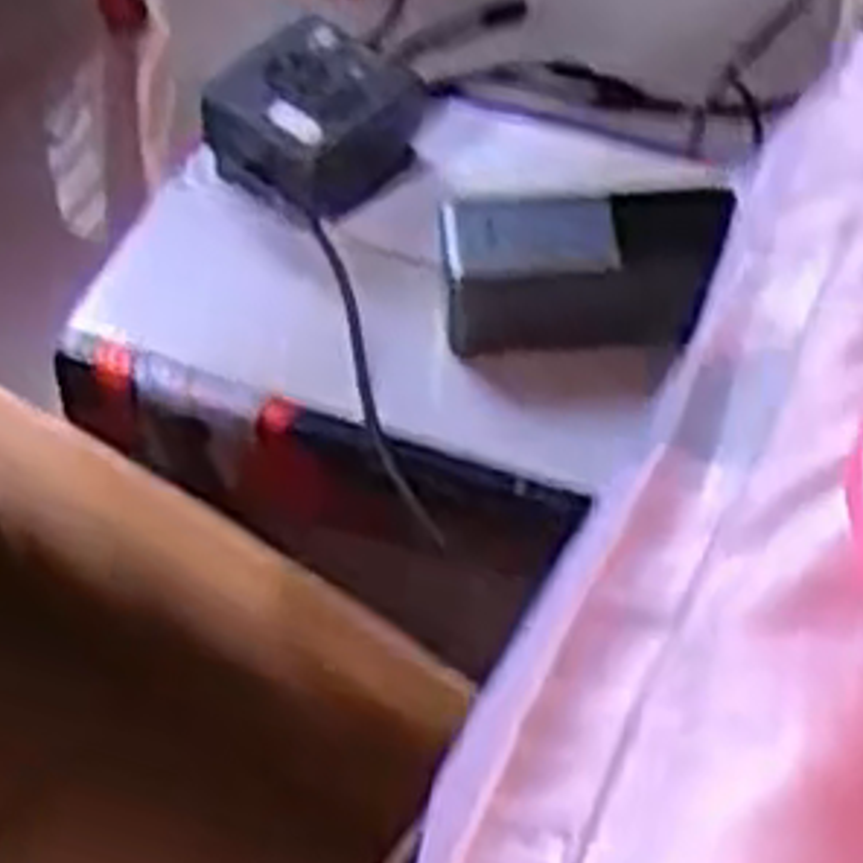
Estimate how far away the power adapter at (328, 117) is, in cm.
88.7
